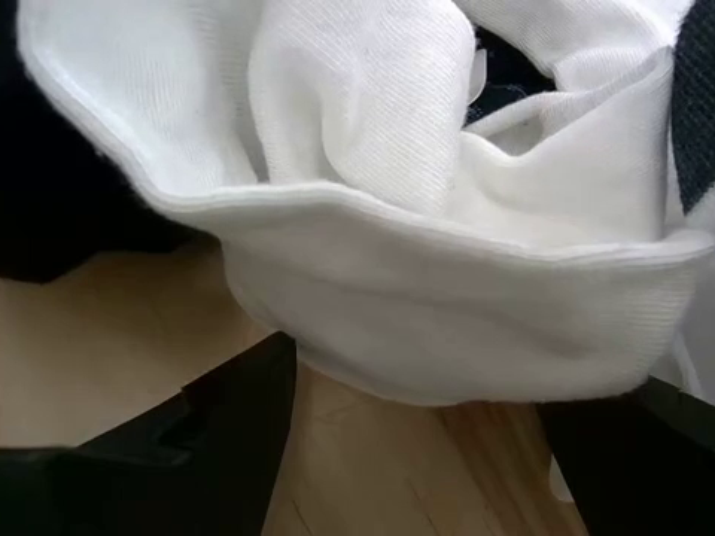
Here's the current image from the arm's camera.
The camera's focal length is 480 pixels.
Prompt: What's the distance to the spot at [410, 167] from the camera position?
Response: 71 millimeters from the camera.

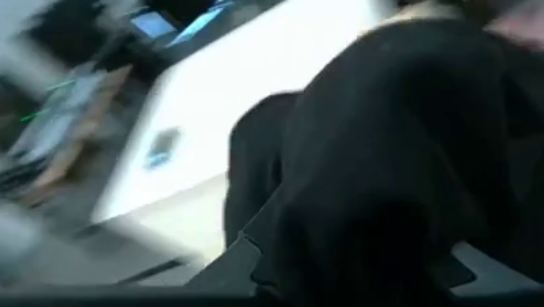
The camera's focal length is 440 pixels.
Prompt: What's the distance to the spot at [330, 8] from the camera position?
Response: 604 millimeters from the camera.

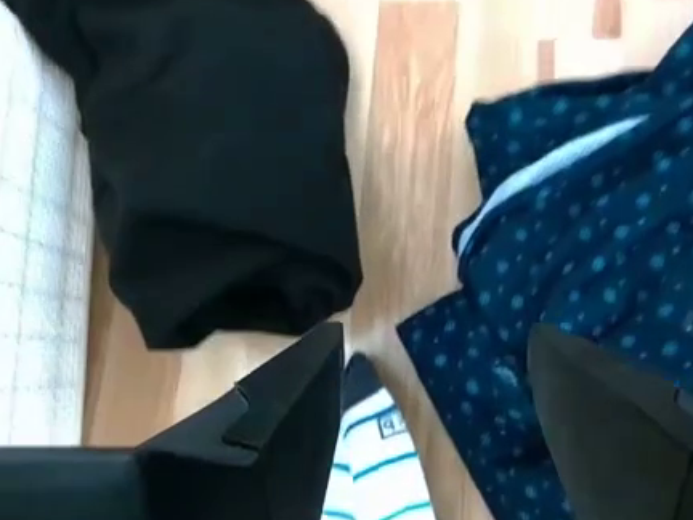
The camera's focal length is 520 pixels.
Prompt: What's the distance to the spot at [392, 504] from the camera position?
Response: 228 millimeters from the camera.

